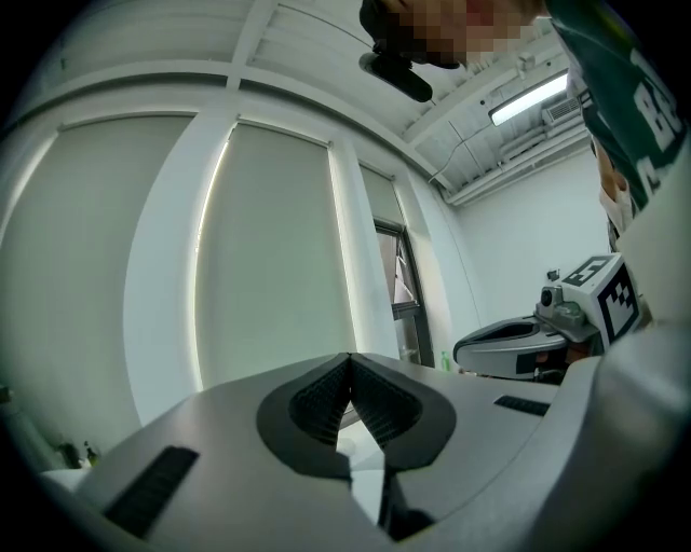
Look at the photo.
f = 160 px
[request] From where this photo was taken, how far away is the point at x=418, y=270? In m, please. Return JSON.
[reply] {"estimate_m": 1.417}
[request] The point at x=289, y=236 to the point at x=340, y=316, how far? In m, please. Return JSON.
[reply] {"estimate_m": 0.496}
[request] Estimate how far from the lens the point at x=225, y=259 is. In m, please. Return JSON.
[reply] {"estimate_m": 0.610}
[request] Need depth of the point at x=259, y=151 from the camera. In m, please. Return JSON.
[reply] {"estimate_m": 0.817}
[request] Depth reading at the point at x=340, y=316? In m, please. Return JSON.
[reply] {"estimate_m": 0.847}
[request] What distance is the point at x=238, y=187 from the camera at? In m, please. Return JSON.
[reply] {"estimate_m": 0.704}
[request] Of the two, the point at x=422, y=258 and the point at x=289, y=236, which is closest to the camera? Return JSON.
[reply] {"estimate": "point at x=289, y=236"}
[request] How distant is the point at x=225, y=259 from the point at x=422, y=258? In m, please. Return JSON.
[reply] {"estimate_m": 1.435}
